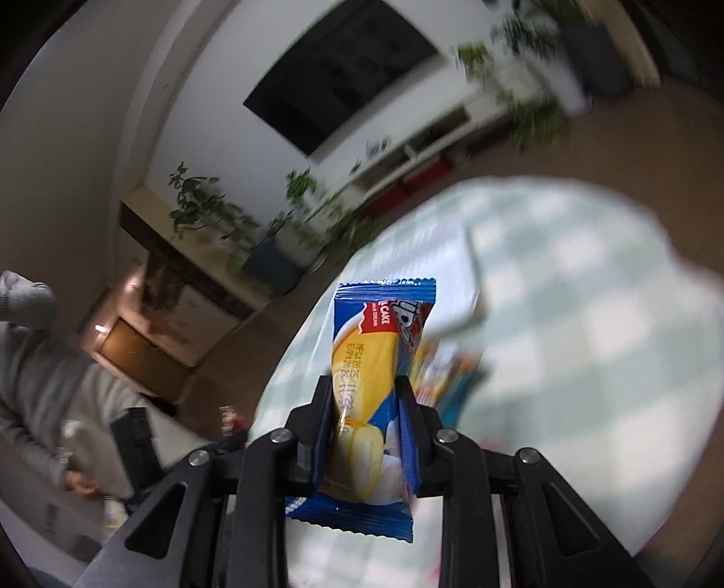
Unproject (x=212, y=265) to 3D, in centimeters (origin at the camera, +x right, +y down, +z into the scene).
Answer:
(-172.5, -56.1, 282.4)

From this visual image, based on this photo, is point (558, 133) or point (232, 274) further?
point (232, 274)

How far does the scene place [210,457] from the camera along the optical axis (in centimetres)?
6.5

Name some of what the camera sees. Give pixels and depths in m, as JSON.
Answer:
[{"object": "tray", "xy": [457, 290], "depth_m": 0.332}]

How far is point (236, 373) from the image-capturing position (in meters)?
2.535

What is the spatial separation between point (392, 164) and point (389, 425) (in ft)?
7.003

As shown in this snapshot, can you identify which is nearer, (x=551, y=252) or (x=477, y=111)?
(x=551, y=252)

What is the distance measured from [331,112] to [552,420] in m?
2.197

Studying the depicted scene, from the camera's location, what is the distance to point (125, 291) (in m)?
3.522

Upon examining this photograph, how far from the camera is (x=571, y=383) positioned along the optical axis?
0.548ft

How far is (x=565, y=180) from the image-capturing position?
0.880 metres

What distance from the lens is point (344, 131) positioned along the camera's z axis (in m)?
1.791

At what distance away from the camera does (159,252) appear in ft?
8.764

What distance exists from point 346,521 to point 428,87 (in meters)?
2.175

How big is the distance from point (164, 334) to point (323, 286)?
13.084ft

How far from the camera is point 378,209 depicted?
2.076 metres

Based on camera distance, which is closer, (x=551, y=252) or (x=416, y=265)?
(x=551, y=252)

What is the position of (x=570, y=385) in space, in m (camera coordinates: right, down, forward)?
(0.162, 0.056, 0.167)
